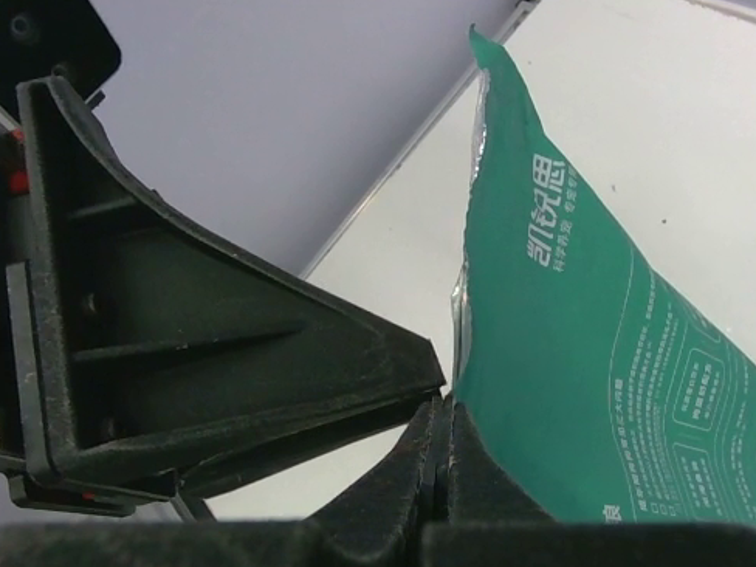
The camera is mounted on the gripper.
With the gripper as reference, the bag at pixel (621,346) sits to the right.
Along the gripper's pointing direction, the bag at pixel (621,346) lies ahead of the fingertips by 0.05 m.
